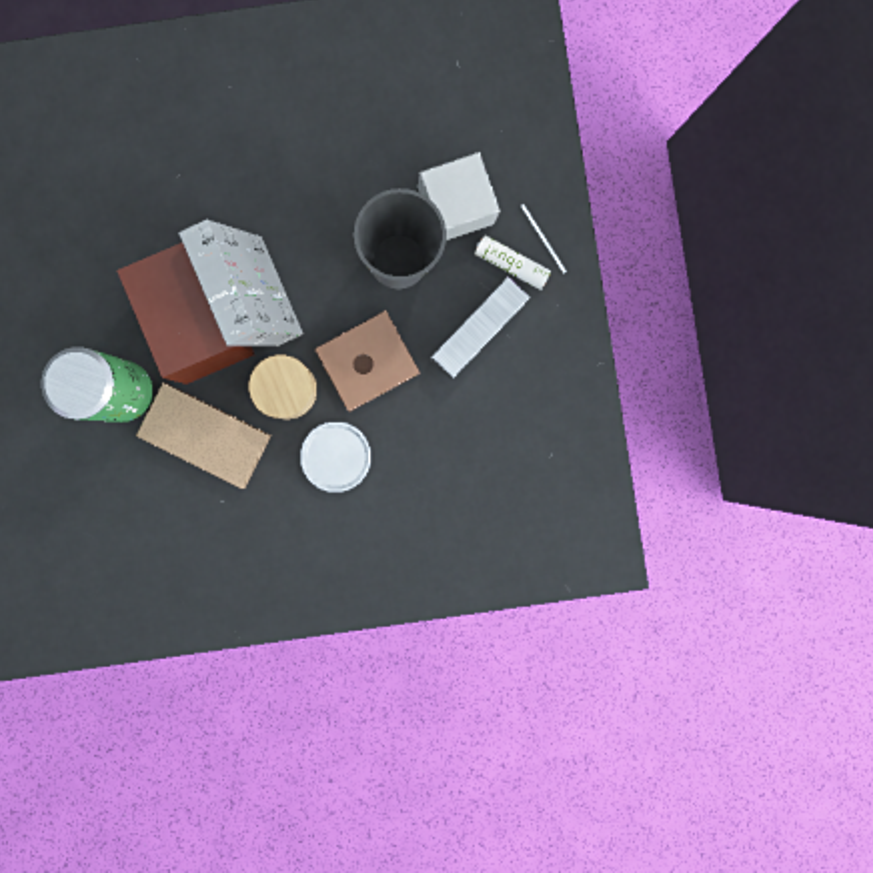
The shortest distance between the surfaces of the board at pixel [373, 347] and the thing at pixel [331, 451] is 10 millimeters.
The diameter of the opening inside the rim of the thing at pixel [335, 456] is 56 millimeters.
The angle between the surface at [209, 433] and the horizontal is 0°.
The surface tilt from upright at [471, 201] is 90°.
